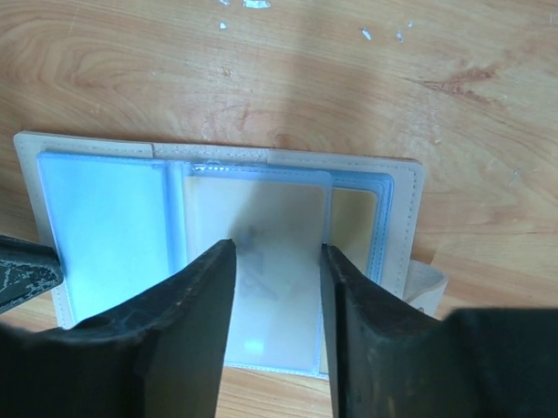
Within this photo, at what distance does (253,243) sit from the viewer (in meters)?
0.162

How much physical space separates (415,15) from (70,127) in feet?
0.439

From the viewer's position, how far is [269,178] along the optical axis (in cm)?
14.9

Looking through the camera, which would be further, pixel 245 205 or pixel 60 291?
pixel 60 291

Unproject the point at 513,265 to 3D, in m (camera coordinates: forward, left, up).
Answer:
(0.152, -0.094, -0.023)

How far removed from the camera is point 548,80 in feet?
0.412

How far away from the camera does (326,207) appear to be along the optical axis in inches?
5.95

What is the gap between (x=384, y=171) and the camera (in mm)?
144

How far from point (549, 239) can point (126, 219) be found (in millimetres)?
168

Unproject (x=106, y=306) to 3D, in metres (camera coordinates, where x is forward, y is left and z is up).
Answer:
(0.180, 0.078, -0.044)

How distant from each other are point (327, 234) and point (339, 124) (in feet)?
0.142

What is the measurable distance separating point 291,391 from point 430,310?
0.081 meters

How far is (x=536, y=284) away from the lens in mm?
154

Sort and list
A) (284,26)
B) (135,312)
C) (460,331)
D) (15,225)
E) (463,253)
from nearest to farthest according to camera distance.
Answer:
(460,331)
(135,312)
(284,26)
(463,253)
(15,225)

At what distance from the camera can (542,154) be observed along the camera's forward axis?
0.442ft

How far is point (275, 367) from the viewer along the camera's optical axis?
0.185 m

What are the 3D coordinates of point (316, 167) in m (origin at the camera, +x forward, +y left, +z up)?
(0.147, -0.014, 0.016)

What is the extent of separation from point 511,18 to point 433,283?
0.099 m

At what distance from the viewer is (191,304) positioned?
0.292 ft

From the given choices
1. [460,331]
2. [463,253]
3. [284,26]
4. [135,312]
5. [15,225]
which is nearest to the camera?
[460,331]

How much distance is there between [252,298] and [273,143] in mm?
69

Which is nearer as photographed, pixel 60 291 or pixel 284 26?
pixel 284 26

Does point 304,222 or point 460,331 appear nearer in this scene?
point 460,331
